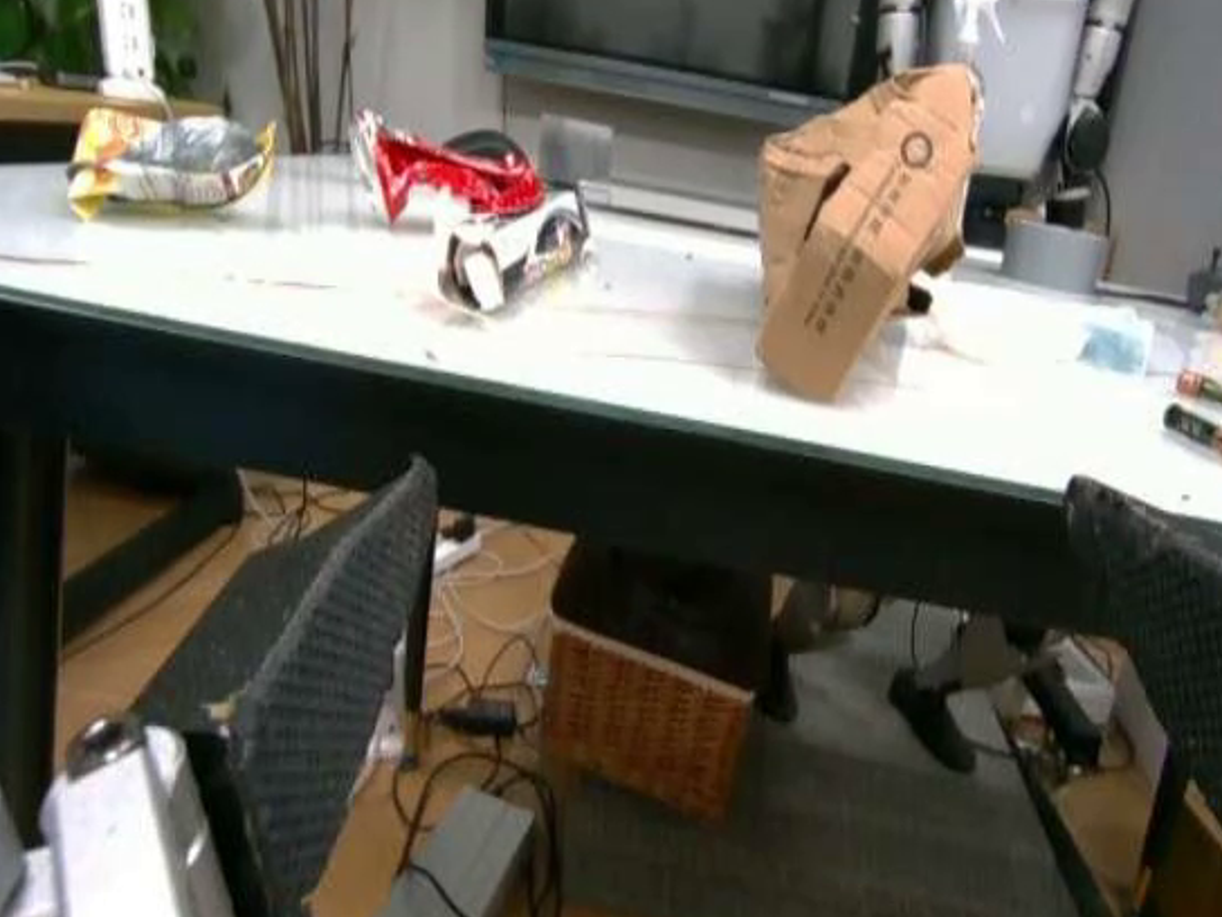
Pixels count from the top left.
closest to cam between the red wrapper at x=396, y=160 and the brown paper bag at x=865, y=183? Looks like the brown paper bag.
